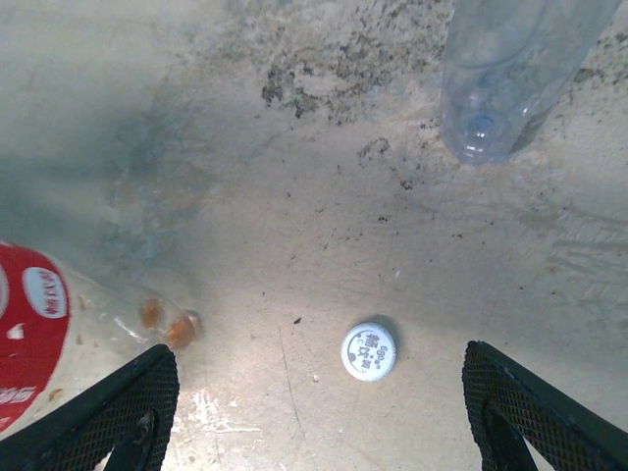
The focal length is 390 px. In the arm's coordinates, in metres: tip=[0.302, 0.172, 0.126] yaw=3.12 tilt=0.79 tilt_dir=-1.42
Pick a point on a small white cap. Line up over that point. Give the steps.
Small white cap: at (369, 351)
Where the gripper would land: (358, 355)
Error right in the image ≈ 0.006 m
Error up in the image ≈ 0.001 m
Image right, in the arm's axes = (cos(yaw), sin(yaw)) = (cos(3.12), sin(3.12)) = (-1.000, 0.022)
Image up, in the arm's axes = (-sin(yaw), cos(yaw)) = (-0.022, -1.000)
Move = error right · image right + error up · image up = 0.006 · (-1.000, 0.022) + 0.001 · (-0.022, -1.000) = (-0.006, -0.001) m
Target = tip + move = (0.302, 0.172) + (-0.006, -0.001) = (0.296, 0.171) m
Distance to move = √((-0.006)² + (-0.001)²) = 0.006 m
Lined up to begin with (within 0.02 m)? 0.006 < 0.02, so yes
